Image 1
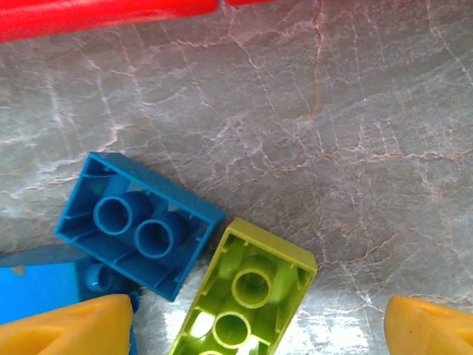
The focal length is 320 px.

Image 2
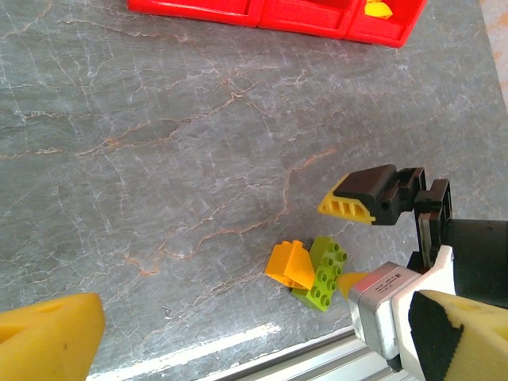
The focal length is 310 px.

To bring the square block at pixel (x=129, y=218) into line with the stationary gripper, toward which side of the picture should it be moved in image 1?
right
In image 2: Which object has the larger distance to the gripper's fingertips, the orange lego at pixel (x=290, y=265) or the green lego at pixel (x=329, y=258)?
the green lego
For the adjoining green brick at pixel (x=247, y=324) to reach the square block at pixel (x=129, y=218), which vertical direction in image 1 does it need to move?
up
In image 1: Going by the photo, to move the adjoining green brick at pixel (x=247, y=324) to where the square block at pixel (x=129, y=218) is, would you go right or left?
left
